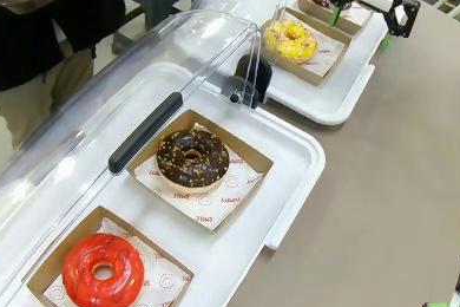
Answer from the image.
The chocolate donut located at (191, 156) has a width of 9.1 centimeters.
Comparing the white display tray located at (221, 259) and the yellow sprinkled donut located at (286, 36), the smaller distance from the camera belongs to the white display tray.
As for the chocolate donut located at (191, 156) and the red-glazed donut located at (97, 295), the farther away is the chocolate donut.
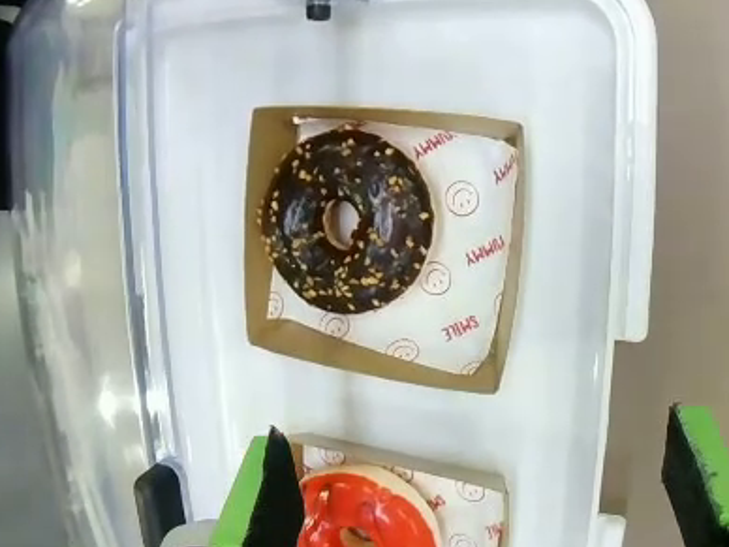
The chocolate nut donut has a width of 9.2 centimeters.
